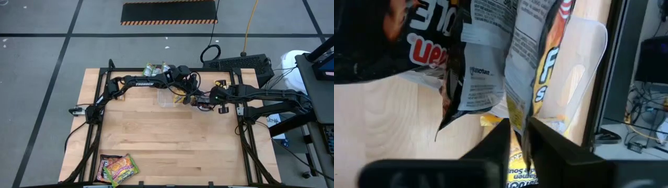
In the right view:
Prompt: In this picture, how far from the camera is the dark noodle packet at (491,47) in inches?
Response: 3.9 in

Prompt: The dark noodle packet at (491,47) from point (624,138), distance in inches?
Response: 98.5 in

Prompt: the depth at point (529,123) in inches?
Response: 3.7 in

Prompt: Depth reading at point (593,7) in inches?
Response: 11.1 in

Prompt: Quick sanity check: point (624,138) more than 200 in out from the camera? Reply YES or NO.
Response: NO

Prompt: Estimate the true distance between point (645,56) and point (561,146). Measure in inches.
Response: 93.8 in

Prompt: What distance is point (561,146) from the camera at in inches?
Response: 2.6 in

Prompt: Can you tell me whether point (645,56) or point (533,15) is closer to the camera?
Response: Point (533,15)

